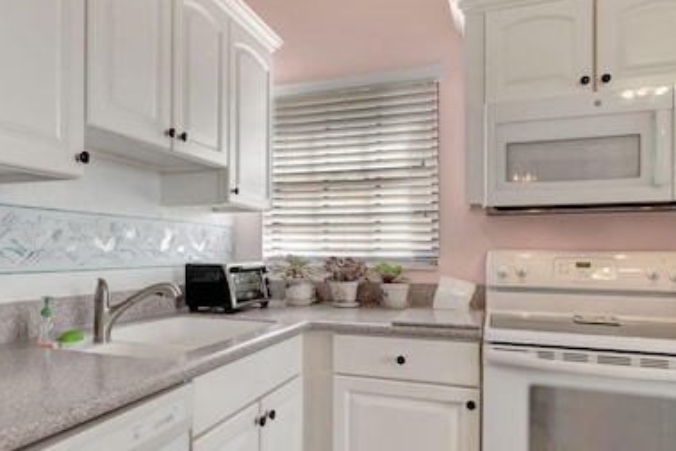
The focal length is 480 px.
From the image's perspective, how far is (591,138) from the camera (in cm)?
194

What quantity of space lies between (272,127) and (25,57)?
138cm

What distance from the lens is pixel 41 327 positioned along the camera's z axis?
1.30 metres

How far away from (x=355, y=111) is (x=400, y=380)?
1.45 m

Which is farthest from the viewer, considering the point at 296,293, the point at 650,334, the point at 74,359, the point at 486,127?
the point at 296,293

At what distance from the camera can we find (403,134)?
2.54 meters

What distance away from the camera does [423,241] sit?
246 cm

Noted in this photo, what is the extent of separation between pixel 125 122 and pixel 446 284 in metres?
1.54

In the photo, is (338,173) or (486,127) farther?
(338,173)

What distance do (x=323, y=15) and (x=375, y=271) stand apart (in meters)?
1.41

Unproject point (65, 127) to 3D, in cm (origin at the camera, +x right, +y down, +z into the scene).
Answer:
(-72, -26, 124)

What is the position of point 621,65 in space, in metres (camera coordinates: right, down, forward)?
(1.05, -0.59, 1.96)

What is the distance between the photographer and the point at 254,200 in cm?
222

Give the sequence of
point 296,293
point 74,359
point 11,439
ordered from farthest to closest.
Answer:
point 296,293, point 74,359, point 11,439

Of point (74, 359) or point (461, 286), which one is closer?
point (74, 359)

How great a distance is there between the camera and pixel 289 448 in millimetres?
1711

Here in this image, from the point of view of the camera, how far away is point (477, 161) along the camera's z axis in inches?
81.0

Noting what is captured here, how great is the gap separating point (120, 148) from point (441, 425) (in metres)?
1.50

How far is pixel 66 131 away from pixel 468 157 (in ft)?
4.92

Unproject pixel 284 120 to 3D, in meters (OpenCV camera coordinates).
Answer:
(-0.31, -0.58, 2.74)

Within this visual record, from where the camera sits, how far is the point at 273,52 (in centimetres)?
259

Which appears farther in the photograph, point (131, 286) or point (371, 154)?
point (371, 154)

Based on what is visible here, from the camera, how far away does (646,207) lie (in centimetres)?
208
